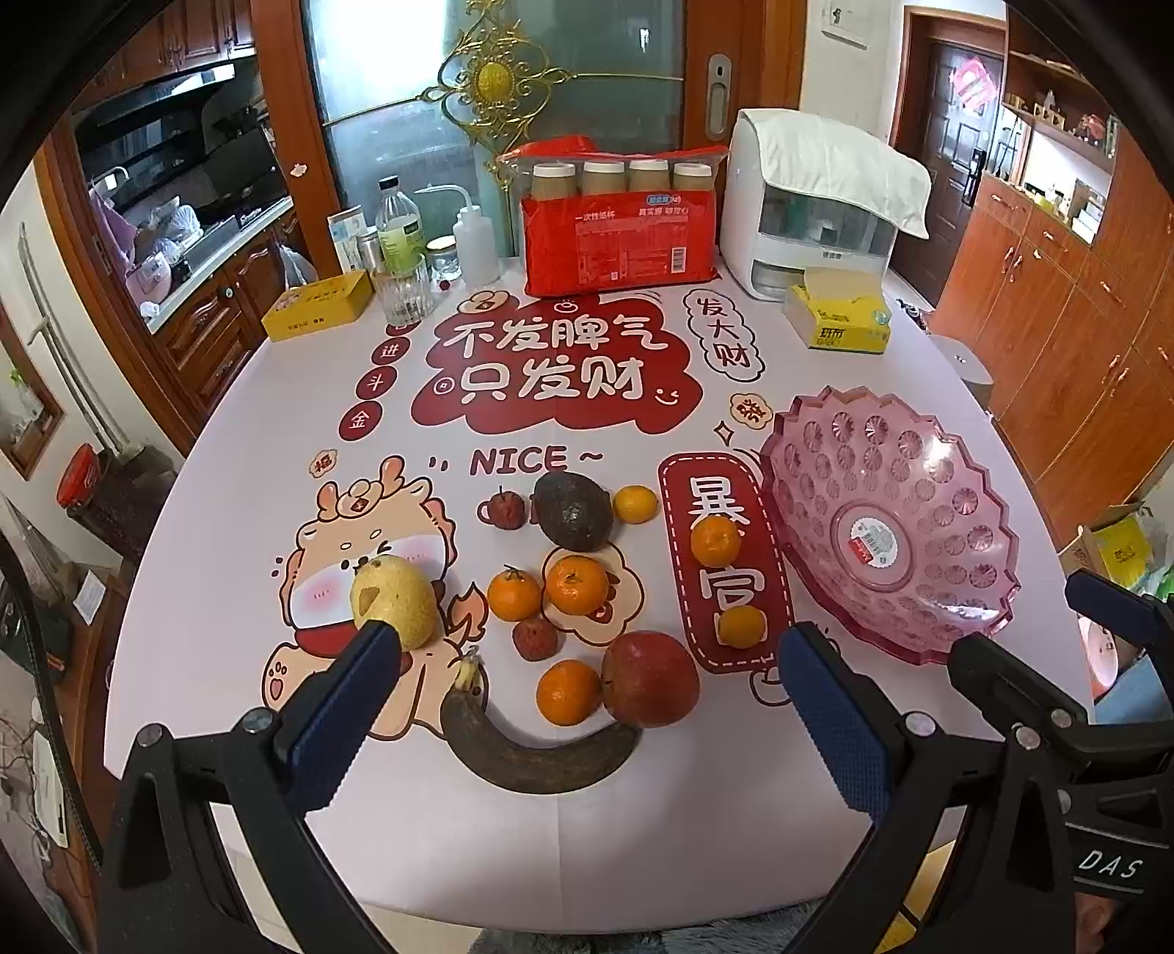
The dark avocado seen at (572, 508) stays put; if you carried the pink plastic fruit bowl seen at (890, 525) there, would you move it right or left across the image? Left
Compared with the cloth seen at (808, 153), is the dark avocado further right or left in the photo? Left
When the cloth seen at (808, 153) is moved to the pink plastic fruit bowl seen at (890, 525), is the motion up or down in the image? Down
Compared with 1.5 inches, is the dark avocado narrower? No
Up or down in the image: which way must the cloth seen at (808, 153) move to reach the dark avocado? Down
